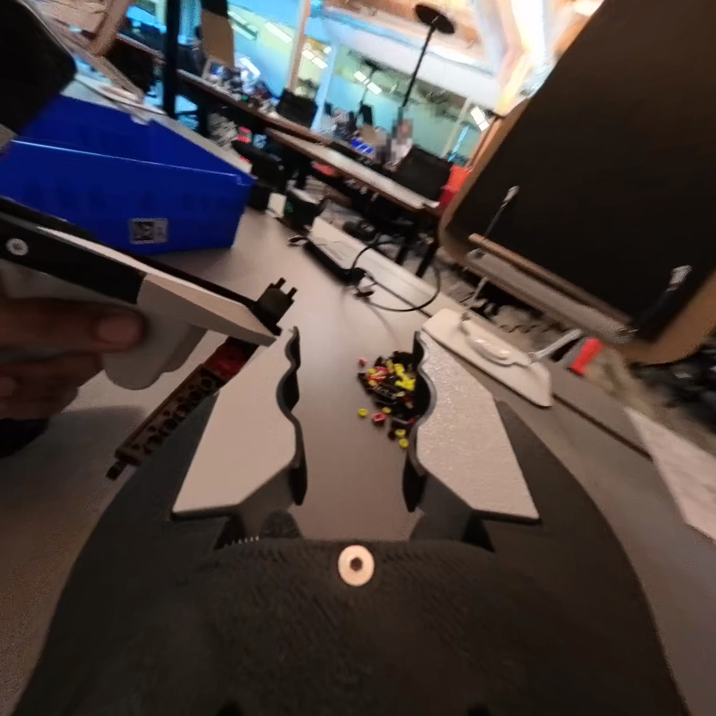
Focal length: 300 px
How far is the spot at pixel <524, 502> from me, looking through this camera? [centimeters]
Roughly 6.4 cm from the viewpoint.

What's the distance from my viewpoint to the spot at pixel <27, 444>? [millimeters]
Somewhere near 167 mm.

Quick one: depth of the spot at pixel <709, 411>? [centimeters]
Roughly 333.9 cm.

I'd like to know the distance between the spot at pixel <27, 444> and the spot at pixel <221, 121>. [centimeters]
About 358.9 cm, straight-line.

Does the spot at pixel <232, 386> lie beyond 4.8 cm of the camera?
Yes.

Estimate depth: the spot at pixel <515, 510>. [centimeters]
It's 6.2 cm away.

